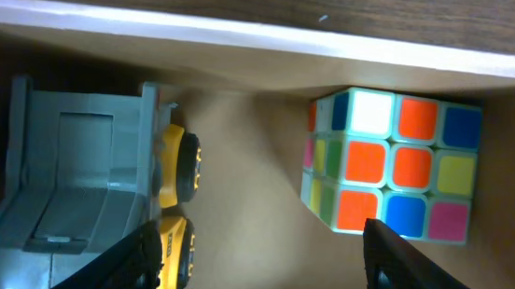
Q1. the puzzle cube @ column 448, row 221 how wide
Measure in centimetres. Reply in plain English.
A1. For the puzzle cube @ column 448, row 221, the width is 1.7 centimetres.

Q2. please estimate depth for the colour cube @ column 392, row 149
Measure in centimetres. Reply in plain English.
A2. From the lens, the colour cube @ column 392, row 149 is about 11.7 centimetres away.

